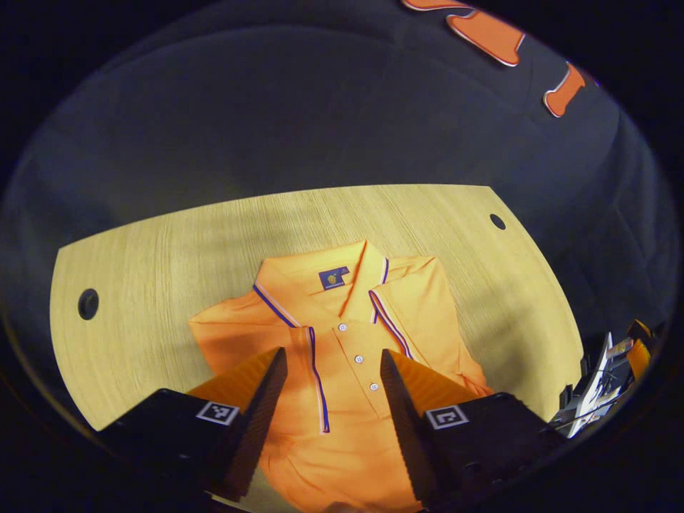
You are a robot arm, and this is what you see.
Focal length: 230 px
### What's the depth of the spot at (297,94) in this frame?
The spot at (297,94) sits about 198 mm away.

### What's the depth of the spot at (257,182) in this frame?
The spot at (257,182) sits about 328 mm away.

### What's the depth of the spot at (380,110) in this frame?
The spot at (380,110) sits about 253 mm away.

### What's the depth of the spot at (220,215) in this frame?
The spot at (220,215) sits about 318 mm away.

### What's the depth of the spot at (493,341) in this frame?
The spot at (493,341) sits about 291 mm away.

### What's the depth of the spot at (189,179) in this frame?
The spot at (189,179) sits about 265 mm away.

